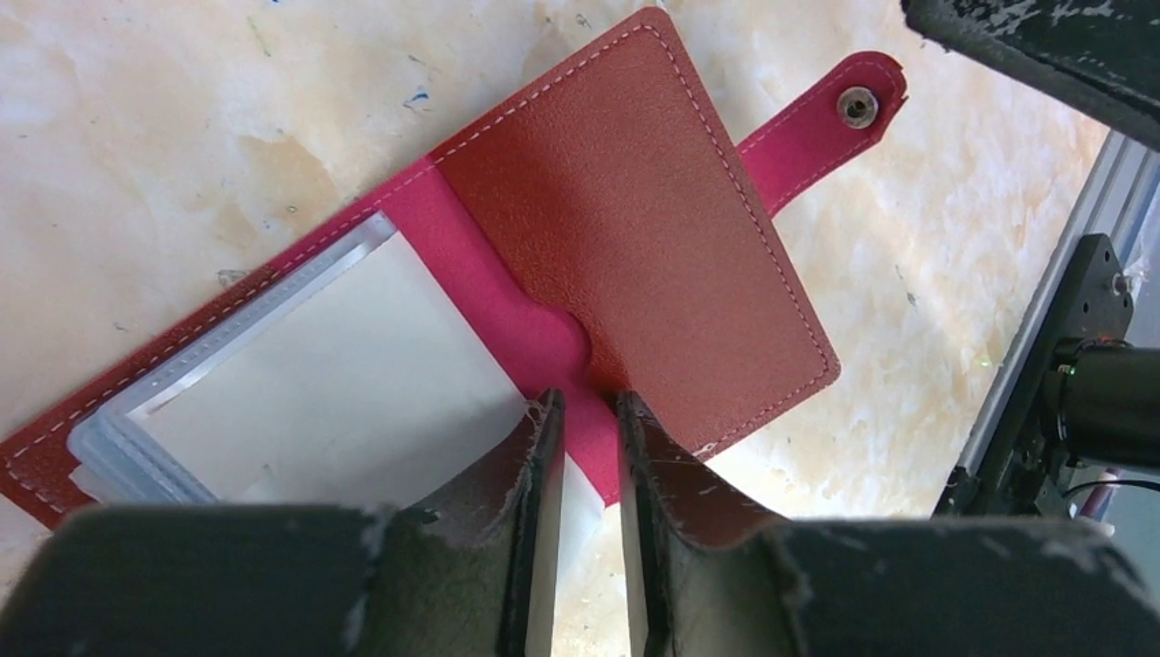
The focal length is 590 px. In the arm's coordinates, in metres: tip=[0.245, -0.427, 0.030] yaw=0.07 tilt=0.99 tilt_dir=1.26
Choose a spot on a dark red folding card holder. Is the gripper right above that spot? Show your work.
Dark red folding card holder: pixel (582, 212)
Where the gripper would land: (589, 405)
Offset right in the picture ≈ -0.010 m
Offset up in the picture ≈ 0.045 m
Picture right, in the arm's axes = (cos(yaw), sin(yaw)) = (cos(0.07), sin(0.07)) = (0.998, 0.070)
Picture up, in the arm's axes = (-sin(yaw), cos(yaw)) = (-0.070, 0.998)
Move = offset right × picture right + offset up × picture up = -0.010 × (0.998, 0.070) + 0.045 × (-0.070, 0.998) = (-0.013, 0.044) m
Goal = tip + move = (0.245, -0.427) + (-0.013, 0.044) = (0.232, -0.383) m
Distance to move = √((-0.013)² + 0.044²) = 0.046 m
Lined up (within 0.02 m)? 0.046 ≥ 0.02, so no
